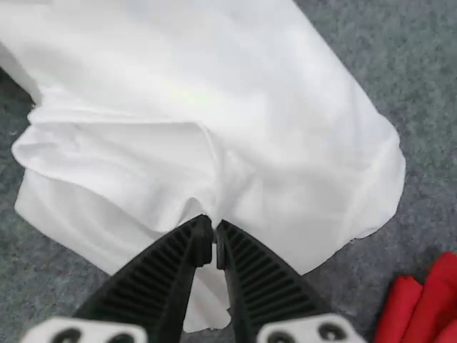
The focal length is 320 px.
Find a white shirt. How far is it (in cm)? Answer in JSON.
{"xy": [215, 121], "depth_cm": 15.5}
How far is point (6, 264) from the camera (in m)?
0.144
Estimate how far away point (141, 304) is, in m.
0.082
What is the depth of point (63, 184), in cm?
13.8
